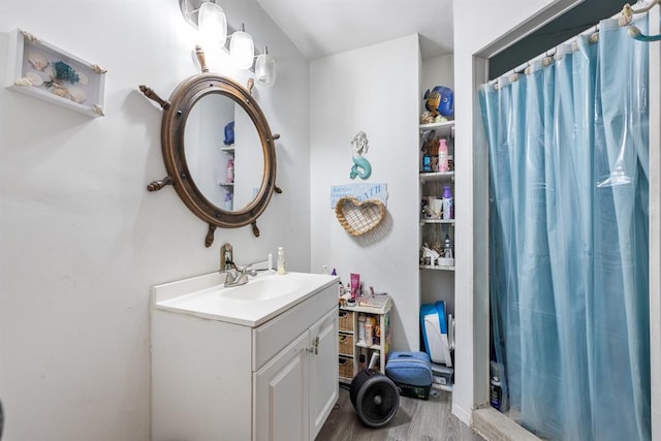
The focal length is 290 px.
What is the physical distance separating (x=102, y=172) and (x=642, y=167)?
1873 millimetres

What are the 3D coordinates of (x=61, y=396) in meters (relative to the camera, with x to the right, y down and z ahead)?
(-0.83, 0.54, 0.89)

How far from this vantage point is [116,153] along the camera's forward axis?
104 centimetres

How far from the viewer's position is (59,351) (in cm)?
89

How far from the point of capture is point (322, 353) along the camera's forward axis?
1.46 m

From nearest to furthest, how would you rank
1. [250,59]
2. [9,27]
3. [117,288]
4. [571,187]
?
[9,27], [117,288], [571,187], [250,59]

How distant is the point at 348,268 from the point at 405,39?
1772 mm

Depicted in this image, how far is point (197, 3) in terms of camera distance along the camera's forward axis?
1342 mm

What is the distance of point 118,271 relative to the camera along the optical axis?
1.04 meters

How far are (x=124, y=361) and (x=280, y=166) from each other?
4.50 ft

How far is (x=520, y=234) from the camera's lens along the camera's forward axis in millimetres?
1448

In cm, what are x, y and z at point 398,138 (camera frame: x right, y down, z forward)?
(51, -61, 217)

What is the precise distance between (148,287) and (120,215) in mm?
299

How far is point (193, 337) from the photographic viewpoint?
3.43 ft

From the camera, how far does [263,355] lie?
3.23 ft

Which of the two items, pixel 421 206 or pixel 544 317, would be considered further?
pixel 421 206

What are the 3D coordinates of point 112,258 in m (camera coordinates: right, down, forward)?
(-0.77, 0.13, 1.02)

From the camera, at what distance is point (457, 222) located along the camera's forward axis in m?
1.73

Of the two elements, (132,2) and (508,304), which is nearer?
(132,2)

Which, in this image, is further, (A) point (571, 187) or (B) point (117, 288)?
(A) point (571, 187)

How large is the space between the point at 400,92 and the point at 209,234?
169cm

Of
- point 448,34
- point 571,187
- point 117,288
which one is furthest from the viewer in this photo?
point 448,34

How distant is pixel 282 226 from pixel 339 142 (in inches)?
33.6
